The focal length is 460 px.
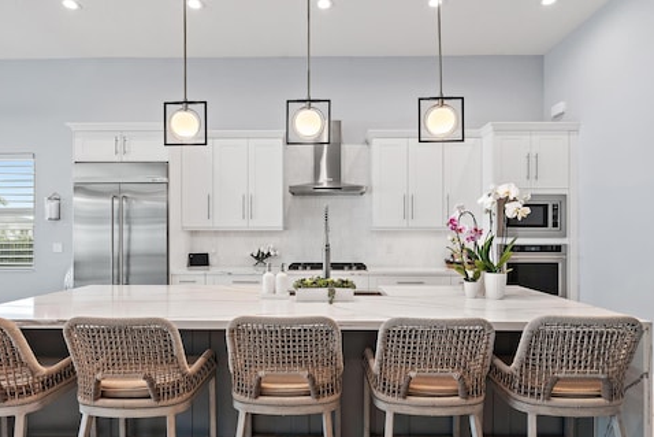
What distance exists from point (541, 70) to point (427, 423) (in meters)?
4.38

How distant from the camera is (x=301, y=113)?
2495mm

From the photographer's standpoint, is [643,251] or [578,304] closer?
[578,304]

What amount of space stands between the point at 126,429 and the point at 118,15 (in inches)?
142

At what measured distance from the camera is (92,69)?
5238 mm

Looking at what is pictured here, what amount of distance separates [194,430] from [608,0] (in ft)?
15.2

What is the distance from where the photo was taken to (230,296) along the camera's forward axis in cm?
255

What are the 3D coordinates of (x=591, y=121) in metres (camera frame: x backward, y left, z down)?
(-4.36, -2.45, -0.89)

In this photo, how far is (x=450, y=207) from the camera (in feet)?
15.8

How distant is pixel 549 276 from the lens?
4.51 m

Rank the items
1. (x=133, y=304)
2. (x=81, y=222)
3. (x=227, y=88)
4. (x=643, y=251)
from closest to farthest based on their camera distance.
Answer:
(x=133, y=304) < (x=643, y=251) < (x=81, y=222) < (x=227, y=88)

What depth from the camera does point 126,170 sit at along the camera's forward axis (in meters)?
4.46

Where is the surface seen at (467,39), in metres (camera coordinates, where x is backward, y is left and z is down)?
(-4.81, -1.42, -1.82)

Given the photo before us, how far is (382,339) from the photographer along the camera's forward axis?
170 centimetres

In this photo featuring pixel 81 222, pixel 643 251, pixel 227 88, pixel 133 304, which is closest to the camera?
pixel 133 304

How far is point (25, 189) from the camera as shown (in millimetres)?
5257

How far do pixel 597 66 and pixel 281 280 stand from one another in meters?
3.62

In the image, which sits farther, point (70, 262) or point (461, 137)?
point (70, 262)

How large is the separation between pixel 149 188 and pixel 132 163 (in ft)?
0.99

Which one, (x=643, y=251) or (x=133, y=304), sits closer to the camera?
(x=133, y=304)

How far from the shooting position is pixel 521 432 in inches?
89.4

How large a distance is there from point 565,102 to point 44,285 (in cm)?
596

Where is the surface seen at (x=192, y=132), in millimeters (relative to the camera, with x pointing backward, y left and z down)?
(-2595, 754, -478)
